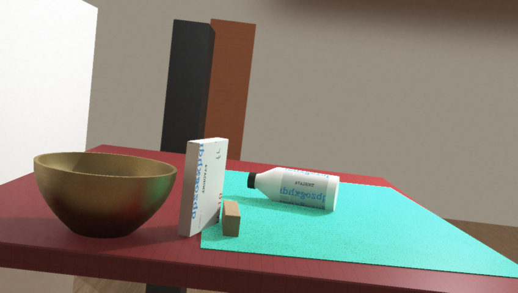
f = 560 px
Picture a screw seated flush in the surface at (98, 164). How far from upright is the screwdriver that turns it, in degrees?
77

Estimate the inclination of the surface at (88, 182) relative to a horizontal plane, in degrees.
85

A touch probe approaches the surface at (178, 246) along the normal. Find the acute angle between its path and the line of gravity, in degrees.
0

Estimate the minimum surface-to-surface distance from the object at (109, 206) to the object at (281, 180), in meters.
0.261

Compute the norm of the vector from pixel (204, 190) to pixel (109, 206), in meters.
0.146

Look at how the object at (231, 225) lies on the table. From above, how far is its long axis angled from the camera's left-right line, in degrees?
85

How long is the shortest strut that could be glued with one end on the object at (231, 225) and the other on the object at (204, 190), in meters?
0.004

